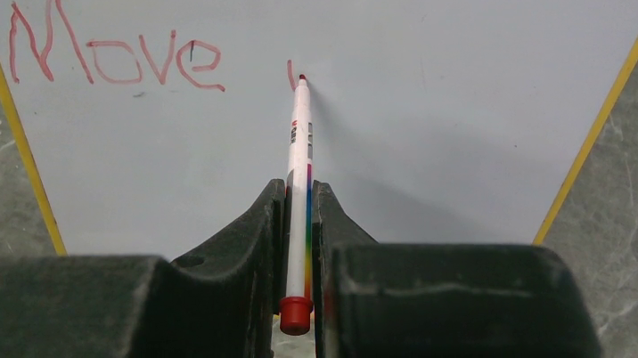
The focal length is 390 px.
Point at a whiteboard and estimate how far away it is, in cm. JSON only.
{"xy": [463, 52], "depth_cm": 20.9}
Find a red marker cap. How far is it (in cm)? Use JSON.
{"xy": [295, 305], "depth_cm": 10.1}
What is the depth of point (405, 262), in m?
0.035
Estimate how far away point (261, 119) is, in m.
0.221
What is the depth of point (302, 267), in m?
0.110
